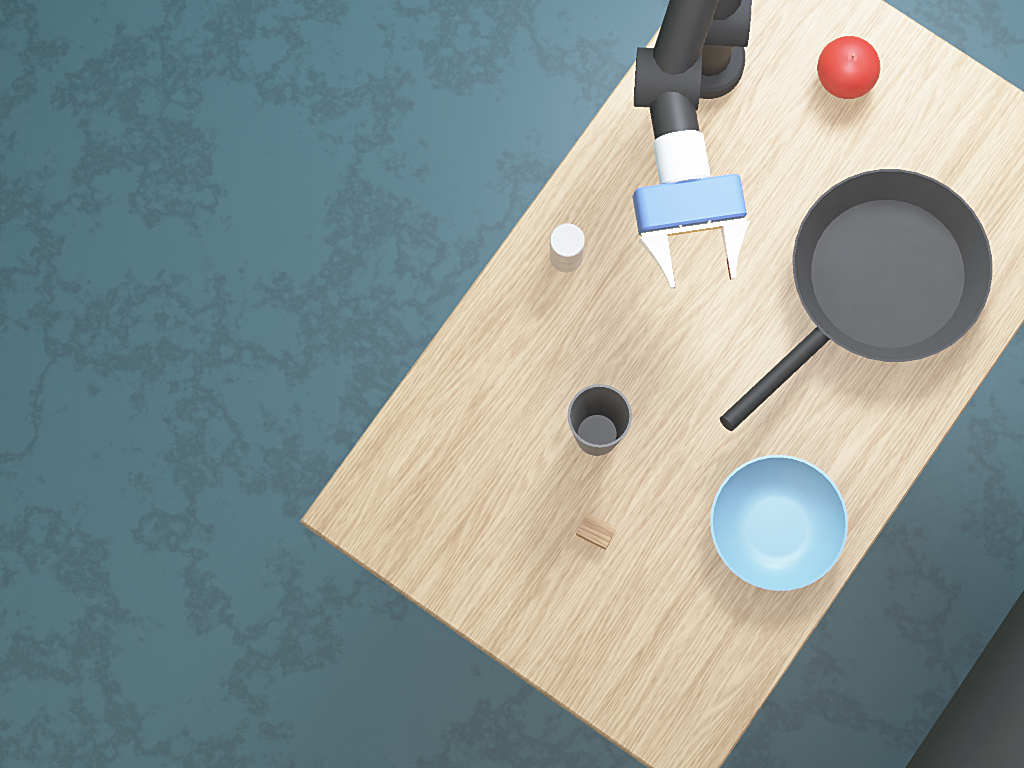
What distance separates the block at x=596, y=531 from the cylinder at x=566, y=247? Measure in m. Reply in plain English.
My estimate is 0.34 meters.
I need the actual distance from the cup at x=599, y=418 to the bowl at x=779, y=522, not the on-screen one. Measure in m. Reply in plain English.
~0.25 meters
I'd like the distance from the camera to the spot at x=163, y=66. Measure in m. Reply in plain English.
Roughly 3.92 meters.
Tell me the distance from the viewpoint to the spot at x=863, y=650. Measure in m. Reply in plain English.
3.72 meters from the camera.
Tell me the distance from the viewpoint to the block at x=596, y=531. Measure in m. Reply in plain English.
3.07 meters.
